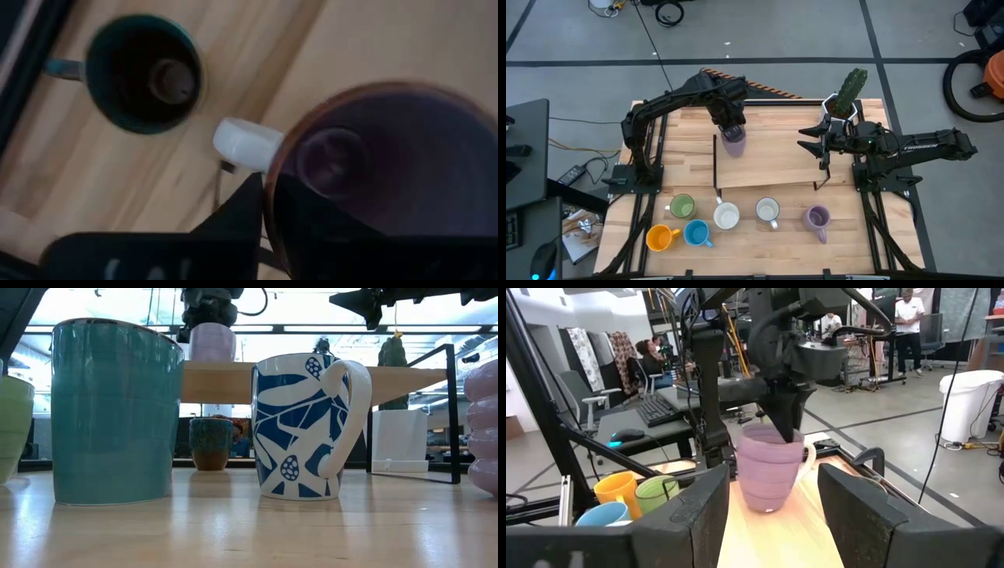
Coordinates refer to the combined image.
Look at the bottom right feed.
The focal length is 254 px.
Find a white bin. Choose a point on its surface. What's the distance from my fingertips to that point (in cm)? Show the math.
Where the fingertips would meet: pixel (778, 473), depth ≈ 10.9 cm
White bin: pixel (965, 401), depth ≈ 218.0 cm
Ahead = object depth - fingertip depth = 218.0 - 10.9 = 207.1 cm
Right of the fingertips ≈ 182.8 cm
Down from the fingertips ≈ -27.1 cm
Distance = sqrt(ahead^2 + right^2 + down^2) = sqrt(207.1^2 + 182.8^2 + (-27.1)^2) = 277.6 cm
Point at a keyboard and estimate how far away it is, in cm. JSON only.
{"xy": [658, 409], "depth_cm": 122.8}
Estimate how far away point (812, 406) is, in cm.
404.6
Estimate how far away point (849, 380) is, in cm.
473.9
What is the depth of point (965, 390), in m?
2.148
